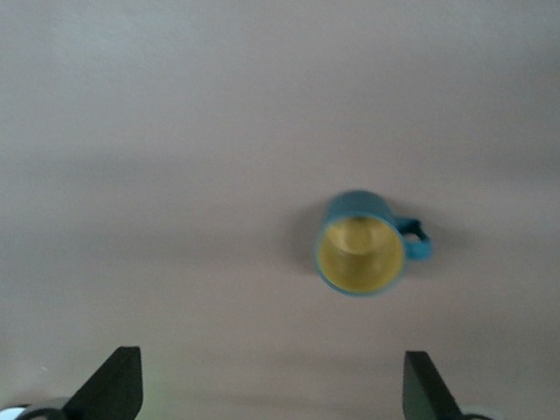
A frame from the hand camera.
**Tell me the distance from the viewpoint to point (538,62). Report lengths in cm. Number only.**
41.8

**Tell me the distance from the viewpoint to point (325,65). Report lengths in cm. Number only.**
45.0

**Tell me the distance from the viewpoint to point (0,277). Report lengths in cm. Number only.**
58.6

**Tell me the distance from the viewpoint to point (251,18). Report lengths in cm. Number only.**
44.9

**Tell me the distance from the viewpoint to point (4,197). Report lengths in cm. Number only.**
55.2

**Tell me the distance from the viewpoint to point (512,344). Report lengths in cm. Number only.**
50.3

